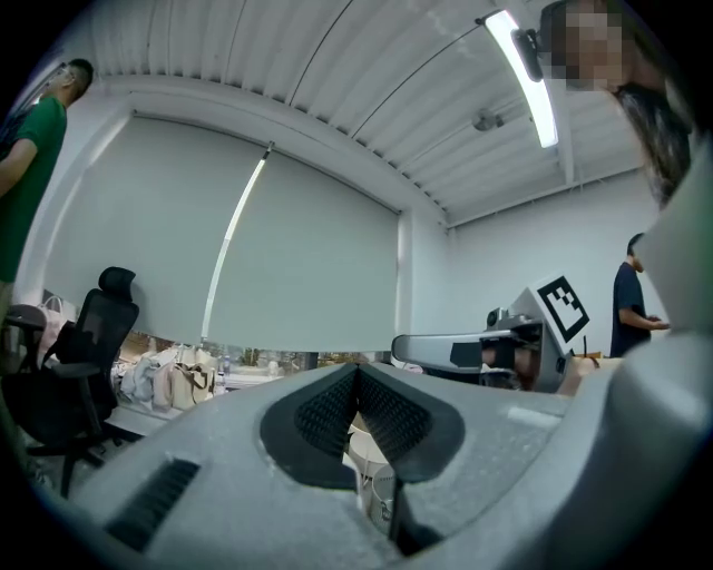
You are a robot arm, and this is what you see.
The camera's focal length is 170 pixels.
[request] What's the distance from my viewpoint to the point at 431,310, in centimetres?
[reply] approximately 202.7 centimetres
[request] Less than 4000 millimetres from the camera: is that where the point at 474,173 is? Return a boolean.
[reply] true
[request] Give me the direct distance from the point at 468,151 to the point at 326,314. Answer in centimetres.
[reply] approximately 241.0 centimetres
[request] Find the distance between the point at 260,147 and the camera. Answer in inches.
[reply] approximately 50.0 inches
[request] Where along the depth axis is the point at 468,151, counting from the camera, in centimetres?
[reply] approximately 148.8 centimetres
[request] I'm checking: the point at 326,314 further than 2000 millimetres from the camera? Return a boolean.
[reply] false
